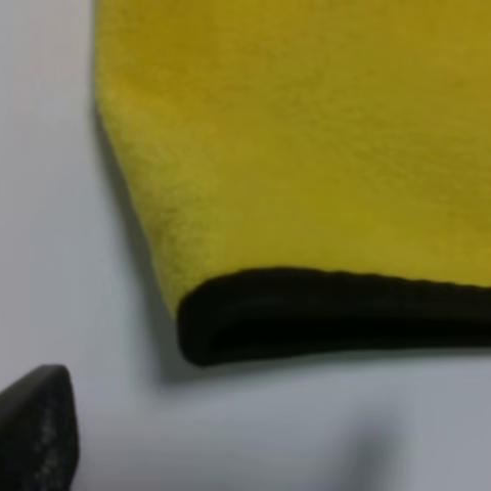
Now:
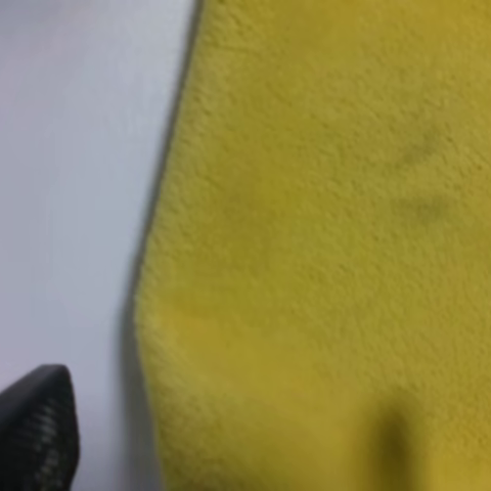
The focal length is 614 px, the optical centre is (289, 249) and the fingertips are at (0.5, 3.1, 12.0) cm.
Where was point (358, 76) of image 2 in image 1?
out of view
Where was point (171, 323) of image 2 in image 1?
[126, 95]
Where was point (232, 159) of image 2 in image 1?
out of view
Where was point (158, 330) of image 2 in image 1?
[114, 100]
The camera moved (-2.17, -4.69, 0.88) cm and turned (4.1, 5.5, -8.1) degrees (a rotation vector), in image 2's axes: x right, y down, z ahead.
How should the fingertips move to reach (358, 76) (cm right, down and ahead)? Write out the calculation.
In image 1: out of view, so can't triangulate
Estimated depth ≈ 14.4 cm
Right of the camera = (x - centre x) · depth / focal length = (358 - 289) · 14.4 / 614 = 1.6 cm
Down from the camera = (y - centre y) · depth / focal length = (76 - 249) · 14.4 / 614 = -4.1 cm
Offset = (right, down, depth) - fingertips = (1.6, -4.1, 14.4) - (0.5, 3.1, 12.0) = (1.1, -7.2, 2.4) cm
Is that point where the fingertips would close? no
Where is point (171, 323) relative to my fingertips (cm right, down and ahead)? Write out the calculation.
In image 1: (126, 95)
Lens distortion: small
With the camera's turn undone = (126, 95) rotated by (-4.1, -5.5, 8.1) degrees = (85, 111)
Parallax in y = 111 - 323 = -212 px
Pixels from centre = 111 - 249 = -138 px
Depth = (focal length · move down - pixels from centre · move ahead) / parallax = (614 · (-4.69) - (-138) · 0.88) / (-212) = (-2879.66 - (-121.44)) / (-212) = -2758.22 / (-212) = 13.0 cm
Right of the camera = (x - centre x) · depth / focal length = (171 - 289) · 13.0 / 614 = -2.5 cm
Down from the camera = (y - centre y) · depth / focal length = (323 - 249) · 13.0 / 614 = 1.6 cm
Offset = (right, down, depth) - fingertips = (-2.5, 1.6, 13.0) - (0.5, 3.1, 12.0) = (-3.0, -1.5, 1.0) cm
Is that point where the fingertips would close? no
